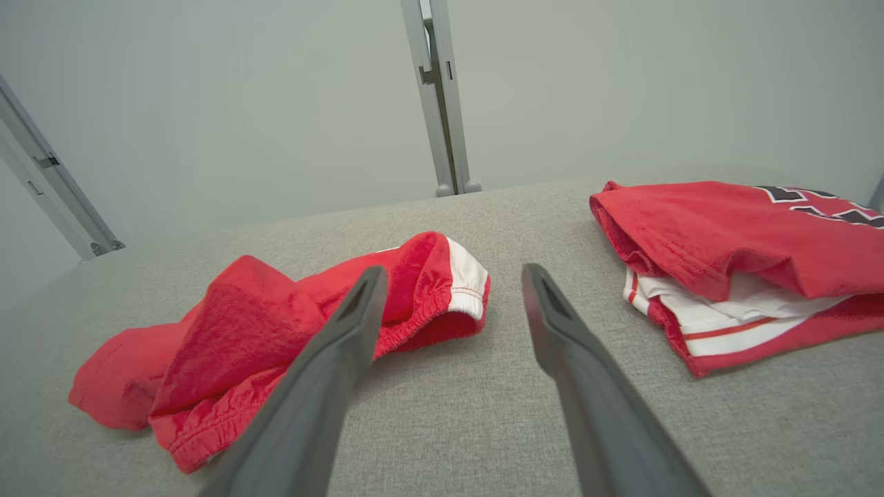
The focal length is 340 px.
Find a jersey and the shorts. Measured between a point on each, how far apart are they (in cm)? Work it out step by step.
Jersey: pixel (745, 241), depth ≈ 19.3 cm
Shorts: pixel (275, 332), depth ≈ 20.7 cm
Offset in the image plane ≈ 28.3 cm
Depth offset = 20.7 − 19.3 = 1.4 cm
Total distance = √(offset in the image plane² + depth offset²) = √(28.3² + 1.4²) = 28.3 cm
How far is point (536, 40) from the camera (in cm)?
66.4
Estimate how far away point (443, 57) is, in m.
0.697
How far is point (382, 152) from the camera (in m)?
0.812
